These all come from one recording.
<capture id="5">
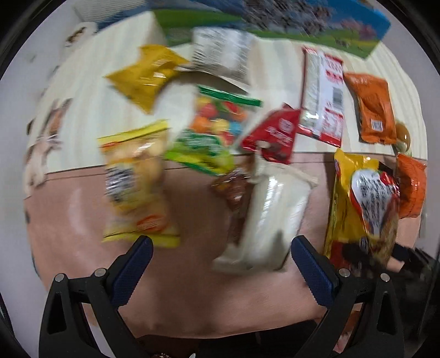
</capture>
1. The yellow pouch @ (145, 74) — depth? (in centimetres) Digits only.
14.9
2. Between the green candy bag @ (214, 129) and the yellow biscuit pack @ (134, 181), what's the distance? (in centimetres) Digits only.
9.8
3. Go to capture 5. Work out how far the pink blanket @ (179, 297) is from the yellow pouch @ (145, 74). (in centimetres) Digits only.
26.2
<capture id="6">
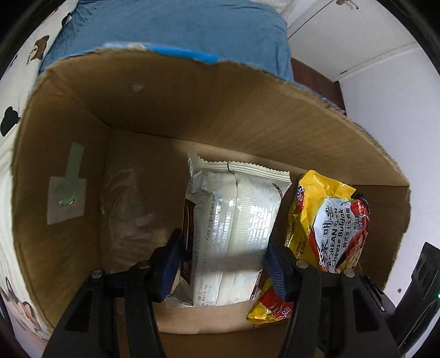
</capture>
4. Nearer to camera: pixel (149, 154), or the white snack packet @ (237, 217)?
white snack packet @ (237, 217)
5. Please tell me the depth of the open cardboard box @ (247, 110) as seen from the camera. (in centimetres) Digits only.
7.5
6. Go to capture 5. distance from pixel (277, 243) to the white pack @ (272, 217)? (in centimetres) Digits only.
2.6
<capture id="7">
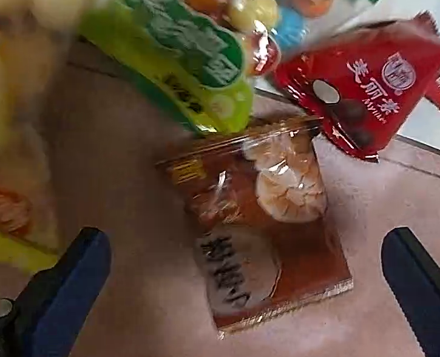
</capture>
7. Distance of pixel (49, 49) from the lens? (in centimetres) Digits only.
11.3
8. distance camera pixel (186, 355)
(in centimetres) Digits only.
15.4
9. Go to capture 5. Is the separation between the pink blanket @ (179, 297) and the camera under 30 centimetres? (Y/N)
Y
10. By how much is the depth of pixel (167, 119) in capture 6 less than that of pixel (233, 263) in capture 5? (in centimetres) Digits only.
5.2
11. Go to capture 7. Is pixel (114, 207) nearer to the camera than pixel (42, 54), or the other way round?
pixel (42, 54)
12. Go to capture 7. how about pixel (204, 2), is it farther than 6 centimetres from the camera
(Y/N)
Y
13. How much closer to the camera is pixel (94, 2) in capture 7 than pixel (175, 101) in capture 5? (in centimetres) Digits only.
4.9
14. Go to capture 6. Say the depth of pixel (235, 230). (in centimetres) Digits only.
9.2
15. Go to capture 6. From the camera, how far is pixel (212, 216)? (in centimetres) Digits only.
8.9
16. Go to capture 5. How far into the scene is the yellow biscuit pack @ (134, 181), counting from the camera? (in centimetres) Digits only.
16.1
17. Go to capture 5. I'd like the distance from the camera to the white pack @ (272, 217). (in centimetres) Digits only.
14.3
